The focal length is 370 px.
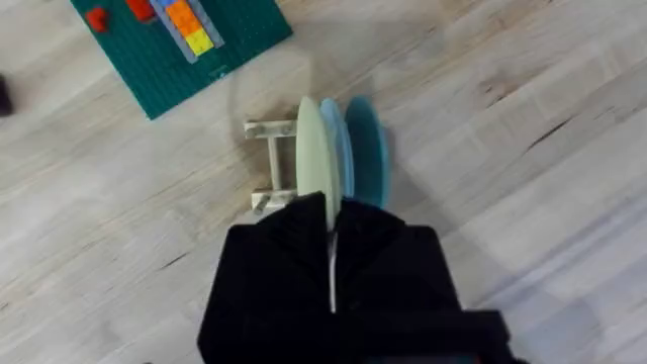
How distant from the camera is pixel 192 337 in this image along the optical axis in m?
0.389

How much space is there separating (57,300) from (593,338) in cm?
58.0

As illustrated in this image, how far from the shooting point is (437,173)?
0.380m

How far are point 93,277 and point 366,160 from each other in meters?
0.308

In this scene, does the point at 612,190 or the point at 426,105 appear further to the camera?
the point at 612,190

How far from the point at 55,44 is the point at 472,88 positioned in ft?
1.314

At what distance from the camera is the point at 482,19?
0.362 metres

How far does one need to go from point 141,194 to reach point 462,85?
13.28 inches

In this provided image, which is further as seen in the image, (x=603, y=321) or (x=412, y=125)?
(x=603, y=321)

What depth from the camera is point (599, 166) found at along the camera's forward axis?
390mm

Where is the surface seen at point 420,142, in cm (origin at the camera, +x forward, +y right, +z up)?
(37.5, 9.3, 3.5)

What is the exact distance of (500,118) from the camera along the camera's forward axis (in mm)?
376

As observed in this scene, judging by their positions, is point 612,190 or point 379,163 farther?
point 612,190

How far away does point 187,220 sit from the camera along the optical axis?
372 mm

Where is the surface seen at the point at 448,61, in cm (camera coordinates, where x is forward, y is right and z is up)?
(36.5, 11.9, 11.4)

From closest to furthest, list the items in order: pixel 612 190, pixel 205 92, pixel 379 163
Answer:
1. pixel 379 163
2. pixel 205 92
3. pixel 612 190

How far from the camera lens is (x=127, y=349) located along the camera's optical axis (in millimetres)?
386

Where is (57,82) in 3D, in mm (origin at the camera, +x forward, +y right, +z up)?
(347, -255, 89)

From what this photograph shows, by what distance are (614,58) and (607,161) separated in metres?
0.105

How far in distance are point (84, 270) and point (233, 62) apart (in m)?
0.257

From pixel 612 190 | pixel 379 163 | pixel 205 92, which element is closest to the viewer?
pixel 379 163

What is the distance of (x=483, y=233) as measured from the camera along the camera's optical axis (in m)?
0.392

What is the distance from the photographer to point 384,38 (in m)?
0.359
